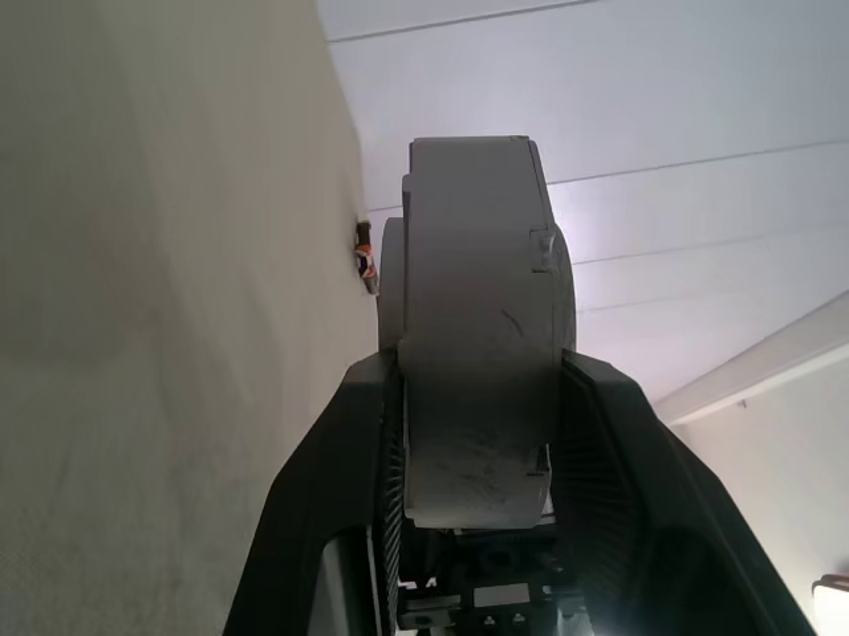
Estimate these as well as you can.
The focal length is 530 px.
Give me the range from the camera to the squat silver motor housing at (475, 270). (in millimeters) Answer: 93 mm
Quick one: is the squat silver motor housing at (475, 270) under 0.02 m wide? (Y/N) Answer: N
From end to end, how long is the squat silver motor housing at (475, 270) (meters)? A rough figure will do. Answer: 0.08 m
